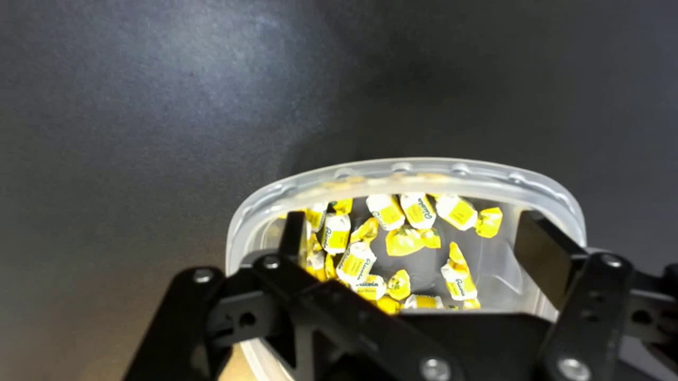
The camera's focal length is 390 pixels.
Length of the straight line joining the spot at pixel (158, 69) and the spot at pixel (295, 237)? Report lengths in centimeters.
That's roughly 12.7 cm.

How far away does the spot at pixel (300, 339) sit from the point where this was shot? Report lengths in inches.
I'd say 3.9 in.

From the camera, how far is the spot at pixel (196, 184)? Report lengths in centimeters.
About 23.0 cm.

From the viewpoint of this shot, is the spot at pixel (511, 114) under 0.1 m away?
No.

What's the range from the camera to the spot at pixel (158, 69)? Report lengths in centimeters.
The spot at pixel (158, 69) sits about 19.8 cm away.

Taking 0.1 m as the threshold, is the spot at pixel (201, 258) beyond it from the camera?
Yes.

